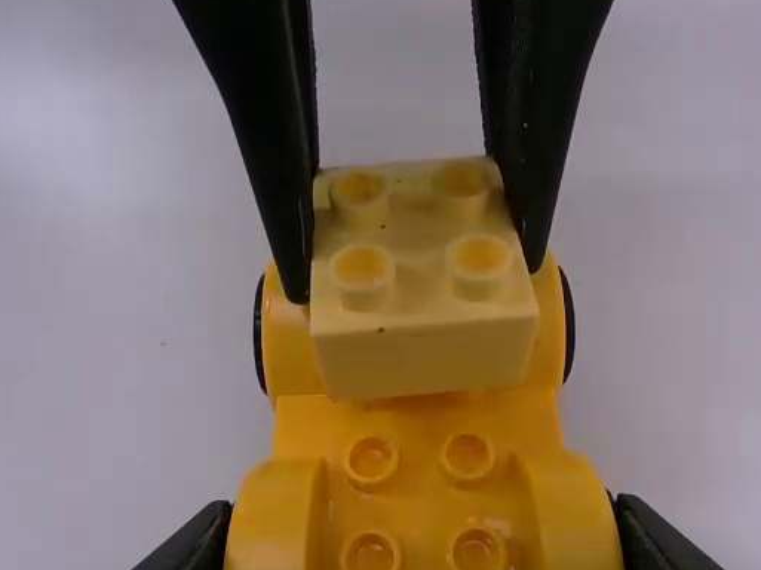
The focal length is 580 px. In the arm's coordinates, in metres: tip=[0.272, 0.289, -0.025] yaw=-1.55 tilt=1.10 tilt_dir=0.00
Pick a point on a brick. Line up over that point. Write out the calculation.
Brick: at (425, 346)
Where the gripper would land: (427, 533)
Error right in the image ≈ -0.001 m
Error up in the image ≈ 0.018 m
Image right, in the arm's axes = (cos(yaw), sin(yaw)) = (cos(-1.55), sin(-1.55)) = (0.021, -1.000)
Image up, in the arm's axes = (-sin(yaw), cos(yaw)) = (1.000, 0.021)
Move = error right · image right + error up · image up = -0.001 · (0.021, -1.000) + 0.018 · (1.000, 0.021) = (0.018, 0.001) m
Goal = tip + move = (0.272, 0.289) + (0.018, 0.001) = (0.290, 0.290) m
Distance to move = √(0.018² + 0.001²) = 0.018 m
Already lined up (within 0.02 m)? 0.018 < 0.02, so yes
